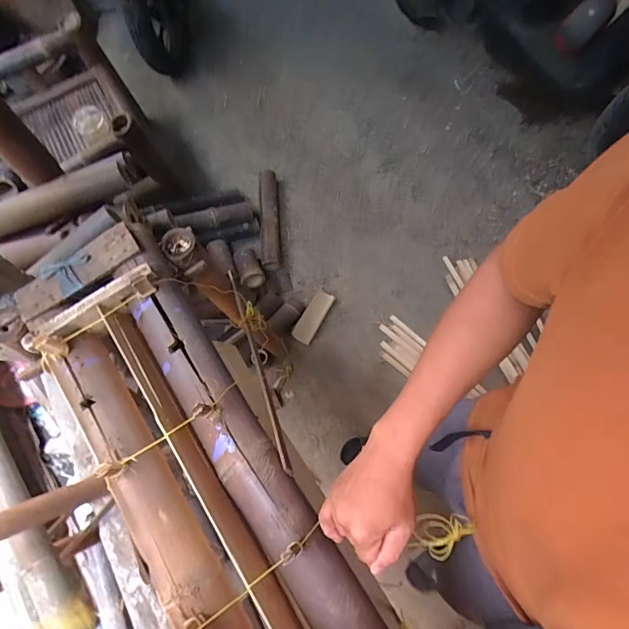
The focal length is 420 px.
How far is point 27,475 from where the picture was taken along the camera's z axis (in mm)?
1571

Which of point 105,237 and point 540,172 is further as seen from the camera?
point 540,172

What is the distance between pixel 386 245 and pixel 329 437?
2.777 feet

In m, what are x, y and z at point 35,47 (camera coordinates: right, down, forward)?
(-0.969, -0.926, 1.456)

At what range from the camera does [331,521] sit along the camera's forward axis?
1.532 ft

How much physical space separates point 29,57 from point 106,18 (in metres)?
0.817

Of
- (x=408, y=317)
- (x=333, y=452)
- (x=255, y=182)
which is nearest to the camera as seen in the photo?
(x=333, y=452)

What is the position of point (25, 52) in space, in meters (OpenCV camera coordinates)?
(-1.002, -0.908, 1.453)

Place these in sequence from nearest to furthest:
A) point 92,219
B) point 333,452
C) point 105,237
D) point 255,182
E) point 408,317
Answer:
point 105,237 → point 92,219 → point 333,452 → point 408,317 → point 255,182

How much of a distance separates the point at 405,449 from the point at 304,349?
3.557ft

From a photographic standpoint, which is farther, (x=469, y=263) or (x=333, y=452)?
(x=469, y=263)

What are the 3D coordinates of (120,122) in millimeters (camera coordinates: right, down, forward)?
(-587, -578, 1265)

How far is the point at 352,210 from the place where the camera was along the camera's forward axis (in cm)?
179.3

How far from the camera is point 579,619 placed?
284mm

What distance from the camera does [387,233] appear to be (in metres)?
1.793

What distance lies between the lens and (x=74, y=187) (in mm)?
1030

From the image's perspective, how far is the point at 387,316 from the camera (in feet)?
5.140

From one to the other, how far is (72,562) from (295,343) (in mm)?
1094

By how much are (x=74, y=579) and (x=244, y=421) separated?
142.2 centimetres

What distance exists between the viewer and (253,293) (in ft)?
5.323

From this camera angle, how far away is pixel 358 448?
4.490 feet

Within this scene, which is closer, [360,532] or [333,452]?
[360,532]

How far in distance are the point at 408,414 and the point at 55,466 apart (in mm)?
1725
